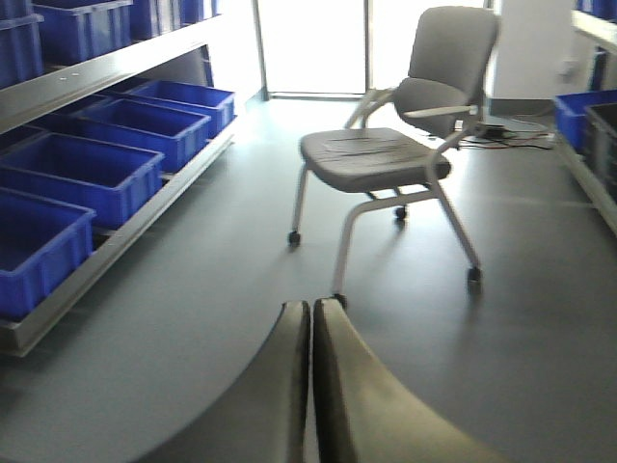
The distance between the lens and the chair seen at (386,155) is 1.6 m.
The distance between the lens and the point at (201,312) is 1.6 m.
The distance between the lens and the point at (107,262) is 1.6 m.
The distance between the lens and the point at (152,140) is 2.1 m.
